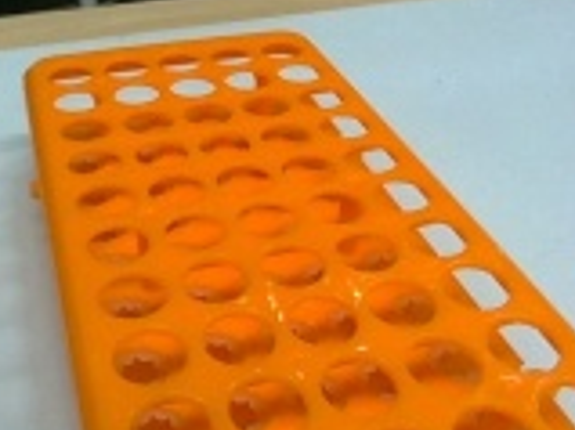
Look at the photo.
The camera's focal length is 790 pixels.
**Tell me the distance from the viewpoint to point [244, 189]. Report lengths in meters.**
Roughly 0.257m from the viewpoint.

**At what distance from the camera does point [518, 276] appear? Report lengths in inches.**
It's about 8.9in away.

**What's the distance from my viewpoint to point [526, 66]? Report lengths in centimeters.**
44.7cm from the camera.

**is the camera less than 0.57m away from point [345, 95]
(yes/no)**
Yes

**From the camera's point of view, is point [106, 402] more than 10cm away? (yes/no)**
Yes

